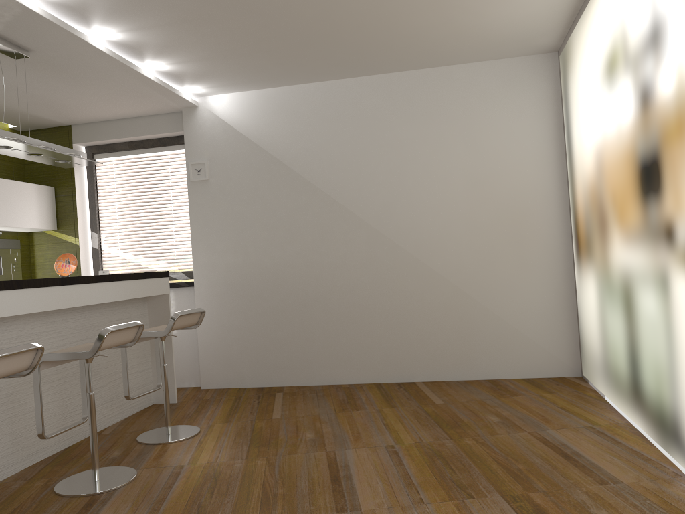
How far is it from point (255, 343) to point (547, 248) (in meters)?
2.74

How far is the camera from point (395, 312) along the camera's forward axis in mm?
5280

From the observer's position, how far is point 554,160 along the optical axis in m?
5.03

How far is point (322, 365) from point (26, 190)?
3.23 metres

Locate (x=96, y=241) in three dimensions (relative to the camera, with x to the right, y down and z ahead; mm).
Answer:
(-2527, -155, 6097)

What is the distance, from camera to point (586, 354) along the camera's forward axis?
4.66 meters

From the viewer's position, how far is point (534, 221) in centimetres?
506

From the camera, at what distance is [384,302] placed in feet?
17.4

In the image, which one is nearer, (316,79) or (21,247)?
(316,79)

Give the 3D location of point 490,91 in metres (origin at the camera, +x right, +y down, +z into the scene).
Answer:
(1.27, -1.43, 5.12)

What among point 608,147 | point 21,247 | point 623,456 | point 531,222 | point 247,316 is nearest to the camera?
point 623,456

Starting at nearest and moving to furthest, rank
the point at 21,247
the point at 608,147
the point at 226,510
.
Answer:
the point at 226,510 < the point at 608,147 < the point at 21,247

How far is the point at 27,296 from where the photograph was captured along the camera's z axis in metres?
3.40

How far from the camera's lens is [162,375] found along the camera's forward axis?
408 centimetres

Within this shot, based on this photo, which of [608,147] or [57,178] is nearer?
[608,147]

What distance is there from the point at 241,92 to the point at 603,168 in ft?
10.8

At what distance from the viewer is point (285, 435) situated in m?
3.89

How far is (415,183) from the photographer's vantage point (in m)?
5.24

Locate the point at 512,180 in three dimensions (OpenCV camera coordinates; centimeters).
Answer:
(146, -66, 509)

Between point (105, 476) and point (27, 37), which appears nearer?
point (105, 476)

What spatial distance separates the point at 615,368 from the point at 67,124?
536cm

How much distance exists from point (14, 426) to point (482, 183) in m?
3.91

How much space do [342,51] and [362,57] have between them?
0.24 metres
